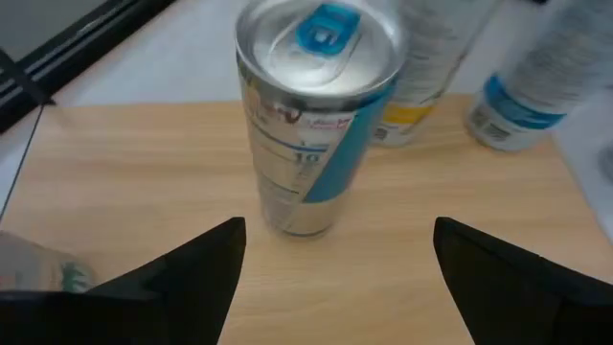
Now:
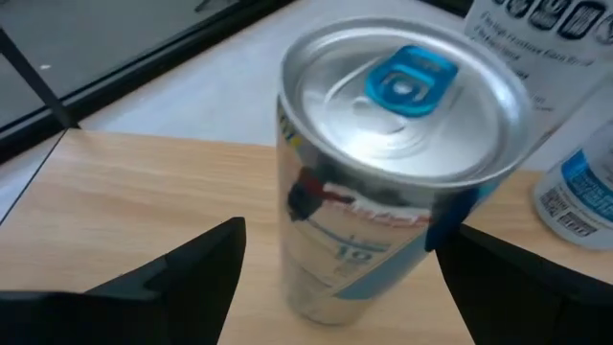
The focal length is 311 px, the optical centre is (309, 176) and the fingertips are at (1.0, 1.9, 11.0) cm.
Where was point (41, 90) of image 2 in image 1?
[8, 67]
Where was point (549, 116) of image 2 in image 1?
[456, 43]
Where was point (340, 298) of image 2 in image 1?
[309, 203]
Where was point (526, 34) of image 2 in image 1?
out of view
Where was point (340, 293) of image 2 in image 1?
[307, 197]
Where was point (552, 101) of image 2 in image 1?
[456, 31]
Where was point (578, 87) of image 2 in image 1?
[473, 19]
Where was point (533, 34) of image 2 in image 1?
out of view
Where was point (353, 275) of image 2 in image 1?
[312, 176]
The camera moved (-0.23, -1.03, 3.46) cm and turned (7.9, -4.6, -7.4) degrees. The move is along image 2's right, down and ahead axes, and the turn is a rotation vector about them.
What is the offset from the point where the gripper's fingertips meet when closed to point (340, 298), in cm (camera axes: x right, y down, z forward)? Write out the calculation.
In image 1: (309, 203)
Lens distortion: small
With the camera's turn undone = (309, 203) rotated by (-7.9, 4.6, 7.4) degrees = (328, 248)
Shift in y = 248 − 298 = -50 px
Pixels from centre = 248 − 176 = 72 px
Depth = (focal length × move down − pixels from centre × move ahead) / shift = (311 × (-1.03) − 72 × 3.46) / (-50) = (-320.33 − 249.12) / (-50) = -569.45 / (-50) = 11.4 cm
Right of the camera = (x − centre x) × depth / focal length = (340 − 309) × 11.4 / 311 = 1.1 cm
Down from the camera = (y − centre y) × depth / focal length = (298 − 176) × 11.4 / 311 = 4.5 cm
From the fingertips = (right, down, depth) − fingertips = (1.1, 4.5, 11.4) − (1.0, 1.9, 11.0) = (0.1, 2.6, 0.4) cm
Between the fingers? no
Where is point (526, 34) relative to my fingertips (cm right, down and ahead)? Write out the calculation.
In image 1: out of view, so can't triangulate
Depth by eye ≈ 10.2 cm
Right of the camera = (x − centre x) × depth / focal length = (526 − 309) × 10.2 / 311 = 7.1 cm
Down from the camera = (y − centre y) × depth / focal length = (34 − 176) × 10.2 / 311 = -4.7 cm
From the fingertips = (right, down, depth) − fingertips = (7.1, -4.7, 10.2) − (1.0, 1.9, 11.0) = (6.1, -6.6, -0.8) cm
Between the fingers? no
